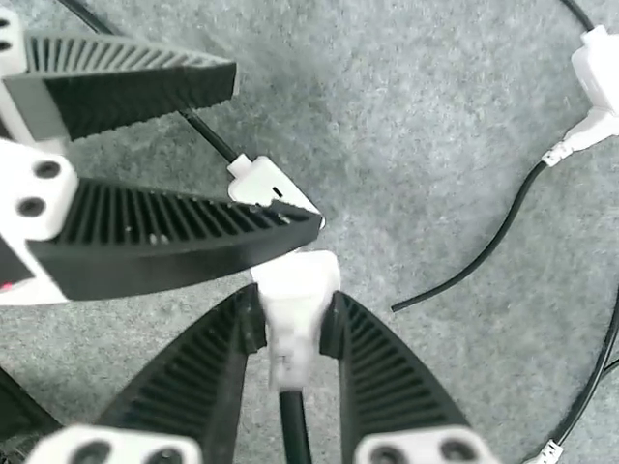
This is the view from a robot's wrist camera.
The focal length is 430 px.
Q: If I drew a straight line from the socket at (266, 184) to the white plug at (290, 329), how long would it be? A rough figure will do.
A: The socket at (266, 184) and the white plug at (290, 329) are 12 centimeters apart.
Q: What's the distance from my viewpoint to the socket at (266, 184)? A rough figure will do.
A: The socket at (266, 184) sits 23 centimeters from the camera.
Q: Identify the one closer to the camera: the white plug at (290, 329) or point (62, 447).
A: Out of the white plug at (290, 329) and point (62, 447), closest to the camera is point (62, 447).
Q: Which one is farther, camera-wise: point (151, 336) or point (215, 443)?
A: Between point (151, 336) and point (215, 443), the more distant from the lens is point (151, 336).
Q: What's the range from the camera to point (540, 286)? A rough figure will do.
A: The picture puts point (540, 286) at a depth of 28 centimeters.
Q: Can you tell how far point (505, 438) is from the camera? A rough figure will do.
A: Looking through the camera, point (505, 438) is about 30 centimeters away.
